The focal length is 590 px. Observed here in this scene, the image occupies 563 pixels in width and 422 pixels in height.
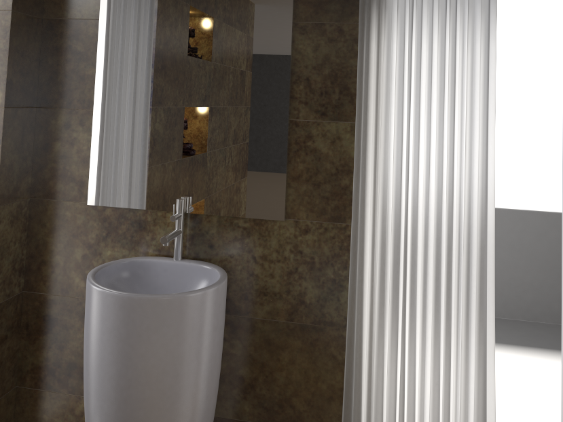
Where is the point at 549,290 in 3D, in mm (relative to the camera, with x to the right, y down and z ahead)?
(1943, 550, 4596)

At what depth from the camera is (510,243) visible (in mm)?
4583

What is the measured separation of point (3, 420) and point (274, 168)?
139 centimetres

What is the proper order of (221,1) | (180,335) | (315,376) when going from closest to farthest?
(180,335) < (221,1) < (315,376)

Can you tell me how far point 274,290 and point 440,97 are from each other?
2.96 ft

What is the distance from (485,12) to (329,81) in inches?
23.1

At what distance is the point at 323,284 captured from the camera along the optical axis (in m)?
2.21

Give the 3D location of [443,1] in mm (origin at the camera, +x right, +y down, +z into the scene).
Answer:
(563, -705, 1926)

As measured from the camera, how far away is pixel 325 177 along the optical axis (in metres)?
2.14

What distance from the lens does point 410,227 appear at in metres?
2.10

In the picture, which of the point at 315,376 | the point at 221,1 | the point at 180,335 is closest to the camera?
the point at 180,335

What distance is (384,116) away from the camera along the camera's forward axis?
2024 mm

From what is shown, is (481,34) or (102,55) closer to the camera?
(481,34)

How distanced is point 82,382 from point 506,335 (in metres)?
2.99

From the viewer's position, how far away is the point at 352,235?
211 cm

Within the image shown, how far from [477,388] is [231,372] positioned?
836 mm

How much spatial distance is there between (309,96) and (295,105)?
0.21 ft

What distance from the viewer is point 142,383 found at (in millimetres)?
1896

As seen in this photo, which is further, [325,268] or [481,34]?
[325,268]

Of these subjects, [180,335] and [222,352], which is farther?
[222,352]

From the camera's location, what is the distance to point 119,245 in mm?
2319

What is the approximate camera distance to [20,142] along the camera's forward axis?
223 cm

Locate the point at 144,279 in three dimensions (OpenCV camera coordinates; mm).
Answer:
(-494, 236, 2237)
